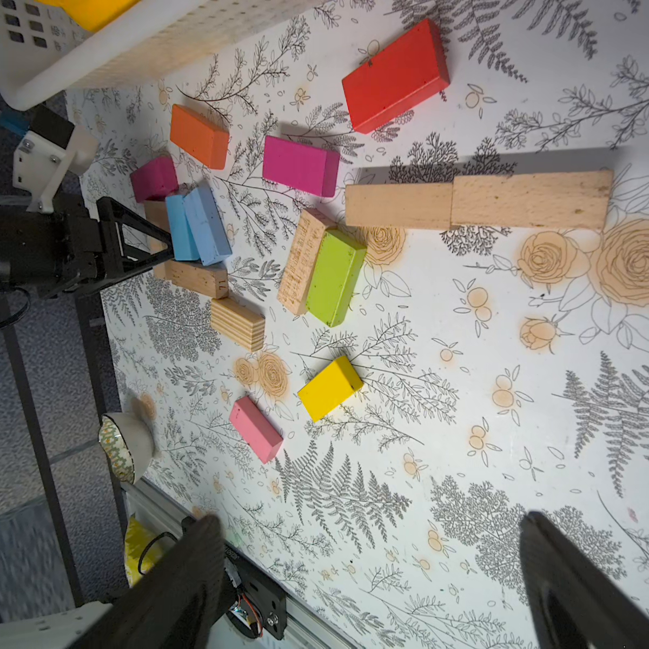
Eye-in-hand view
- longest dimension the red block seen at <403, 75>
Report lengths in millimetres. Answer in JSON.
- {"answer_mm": 62}
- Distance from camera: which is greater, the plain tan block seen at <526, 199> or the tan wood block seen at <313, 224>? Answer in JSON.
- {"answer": "tan wood block"}
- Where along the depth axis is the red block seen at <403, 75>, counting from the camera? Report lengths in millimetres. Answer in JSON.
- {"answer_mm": 204}
